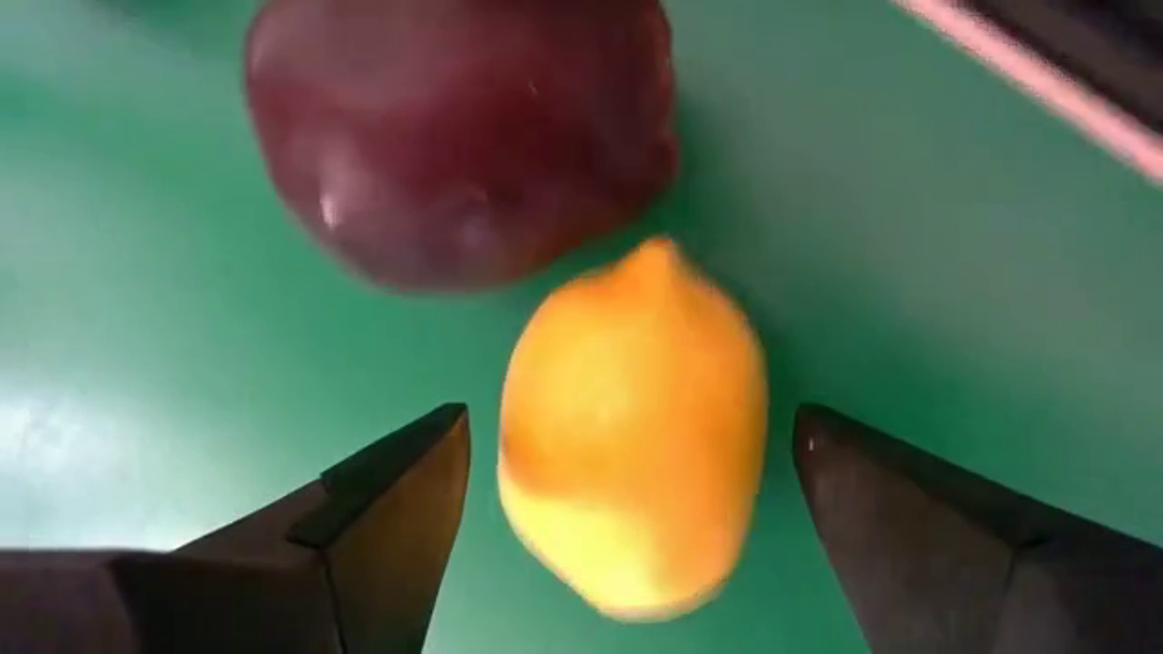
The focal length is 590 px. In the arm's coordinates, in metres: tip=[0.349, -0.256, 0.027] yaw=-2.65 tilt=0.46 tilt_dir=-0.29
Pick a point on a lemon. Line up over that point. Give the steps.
Lemon: at (633, 427)
Where the gripper would land: (640, 435)
Offset right in the picture ≈ 0.005 m
Offset up in the picture ≈ 0.005 m
Picture right, in the arm's axes = (cos(yaw), sin(yaw)) = (cos(-2.65), sin(-2.65)) = (-0.882, -0.472)
Picture up, in the arm's axes = (-sin(yaw), cos(yaw)) = (0.472, -0.882)
Move = offset right × picture right + offset up × picture up = 0.005 × (-0.882, -0.472) + 0.005 × (0.472, -0.882) = (-0.002, -0.007) m
Target = tip + move = (0.349, -0.256) + (-0.002, -0.007) = (0.347, -0.263) m
Length of the move = √((-0.002)² + (-0.007)²) = 0.007 m
Lined up already (within 0.02 m)? 0.007 < 0.02, so yes
